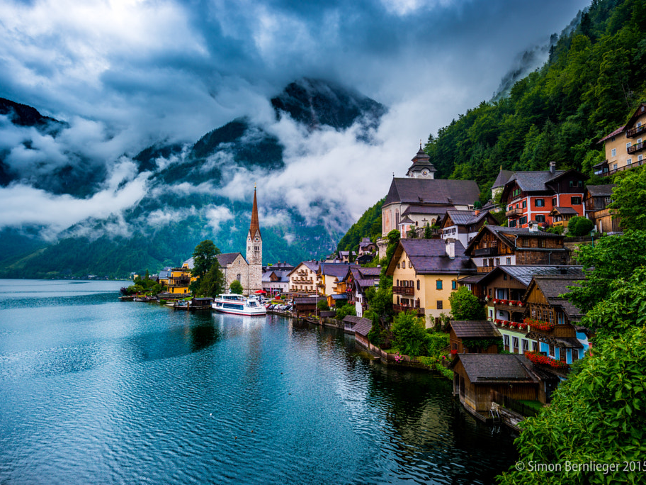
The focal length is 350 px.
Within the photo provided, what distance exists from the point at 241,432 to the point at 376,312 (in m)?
26.8

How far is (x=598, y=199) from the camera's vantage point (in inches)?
1691

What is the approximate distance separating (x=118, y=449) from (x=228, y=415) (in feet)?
24.7

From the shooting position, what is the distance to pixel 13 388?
1249 inches

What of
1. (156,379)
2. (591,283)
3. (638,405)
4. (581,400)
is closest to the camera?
(638,405)

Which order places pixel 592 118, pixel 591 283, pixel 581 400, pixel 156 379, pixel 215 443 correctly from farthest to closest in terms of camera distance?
pixel 592 118
pixel 156 379
pixel 215 443
pixel 591 283
pixel 581 400

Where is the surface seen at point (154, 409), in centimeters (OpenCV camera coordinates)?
(-1355, 1335, 2740)

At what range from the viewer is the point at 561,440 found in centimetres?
1038

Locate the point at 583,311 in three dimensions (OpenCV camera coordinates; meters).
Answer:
(13.60, 3.62, 18.90)

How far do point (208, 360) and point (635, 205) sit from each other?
42372mm

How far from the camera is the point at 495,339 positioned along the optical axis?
102 ft

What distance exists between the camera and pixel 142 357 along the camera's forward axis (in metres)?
43.2

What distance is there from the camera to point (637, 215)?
21900 mm

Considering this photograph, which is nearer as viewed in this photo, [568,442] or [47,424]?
[568,442]

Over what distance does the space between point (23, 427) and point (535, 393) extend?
35386mm

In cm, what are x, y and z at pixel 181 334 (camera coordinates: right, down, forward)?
(-2438, 1578, 5908)

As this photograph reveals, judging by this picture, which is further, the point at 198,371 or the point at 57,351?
the point at 57,351

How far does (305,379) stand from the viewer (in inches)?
1355

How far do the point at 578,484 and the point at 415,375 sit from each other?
26.3m

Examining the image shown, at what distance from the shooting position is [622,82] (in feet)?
188

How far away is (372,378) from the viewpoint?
33.6 metres

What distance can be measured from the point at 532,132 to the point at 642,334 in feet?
267

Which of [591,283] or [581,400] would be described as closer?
[581,400]
